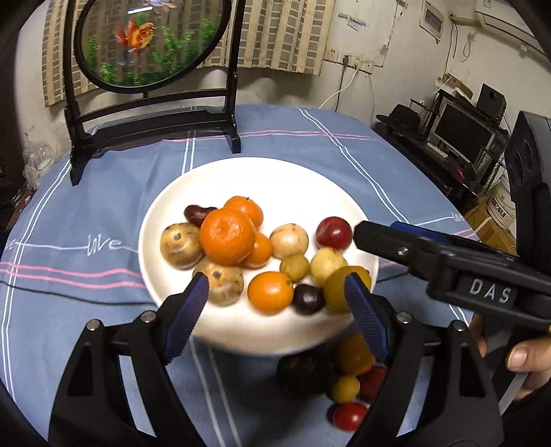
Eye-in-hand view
### Judging from the image, how far is the large orange at (x=226, y=233) from the yellow fruit at (x=354, y=359)? Measure in centimeters. Number only.
14.4

### Is the large orange at (x=226, y=233)'s width under 6 cm? Write 1 for yes and 0 for no.
1

### From where the camera stands, is the yellow fruit at (x=354, y=359) or the white plate closer?
yellow fruit

